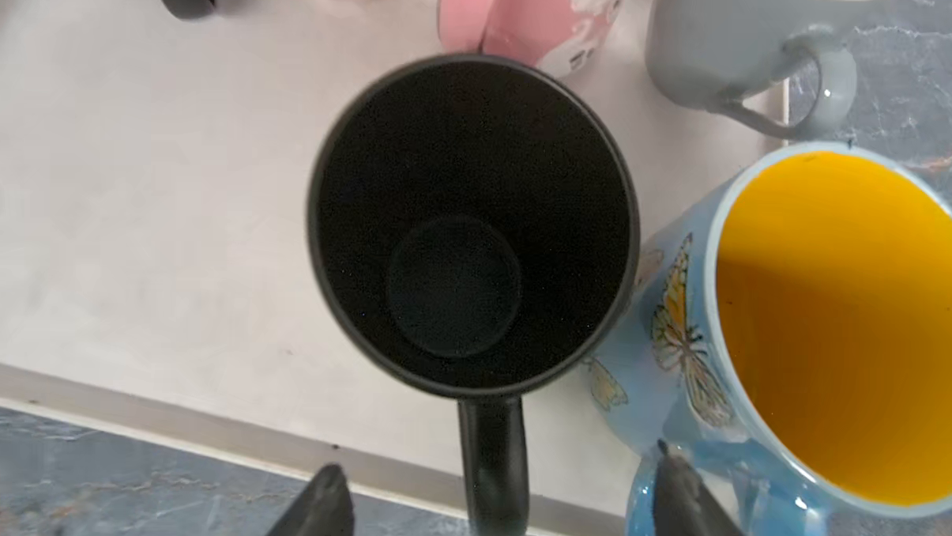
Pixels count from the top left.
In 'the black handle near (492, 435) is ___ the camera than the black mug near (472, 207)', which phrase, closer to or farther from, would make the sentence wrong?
Farther from.

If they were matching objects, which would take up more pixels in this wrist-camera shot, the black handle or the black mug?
The black handle.

